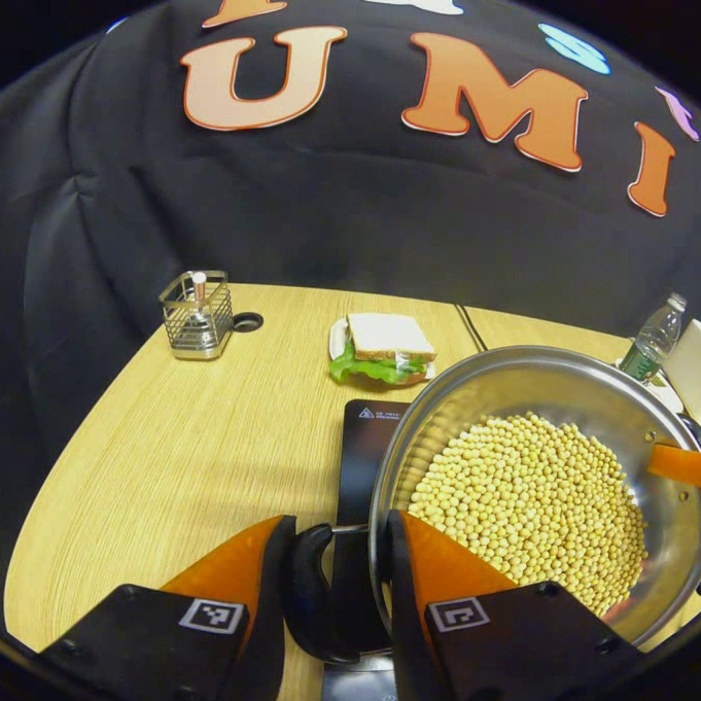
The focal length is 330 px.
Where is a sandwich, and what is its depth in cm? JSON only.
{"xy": [379, 348], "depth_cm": 42.5}
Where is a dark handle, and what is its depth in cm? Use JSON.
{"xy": [306, 590], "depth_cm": 9.6}
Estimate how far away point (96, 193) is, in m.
0.443
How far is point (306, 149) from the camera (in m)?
0.456
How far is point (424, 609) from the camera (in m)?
0.067
